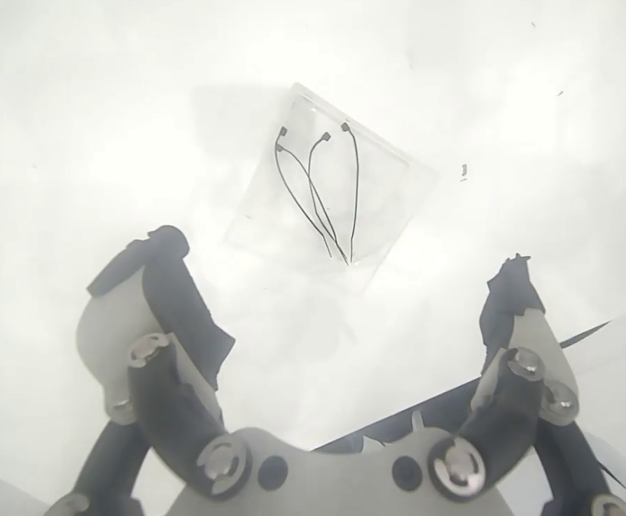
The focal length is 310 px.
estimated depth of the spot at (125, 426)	8.3 centimeters
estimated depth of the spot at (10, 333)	25.4 centimeters
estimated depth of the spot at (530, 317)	9.0 centimeters
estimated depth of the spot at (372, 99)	19.0 centimeters
